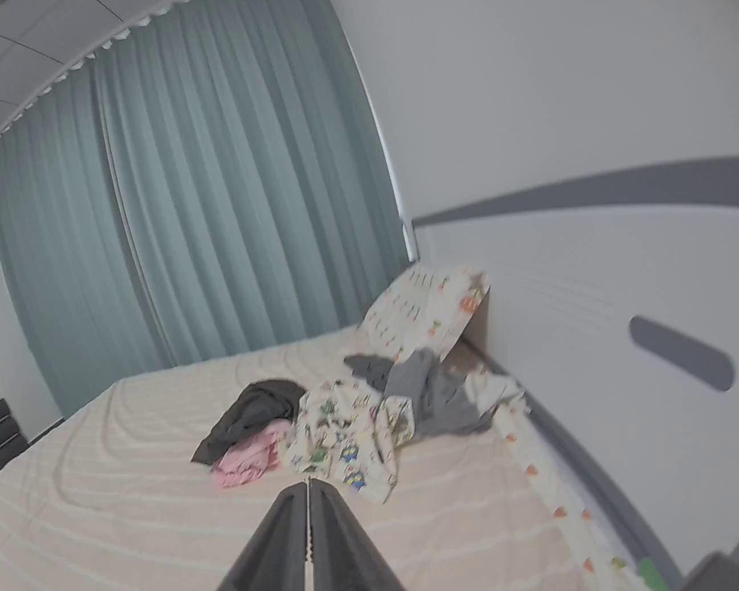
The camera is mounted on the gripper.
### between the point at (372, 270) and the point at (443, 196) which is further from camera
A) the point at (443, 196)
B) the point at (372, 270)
B

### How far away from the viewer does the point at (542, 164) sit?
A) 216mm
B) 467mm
B

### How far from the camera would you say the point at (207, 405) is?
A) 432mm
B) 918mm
B

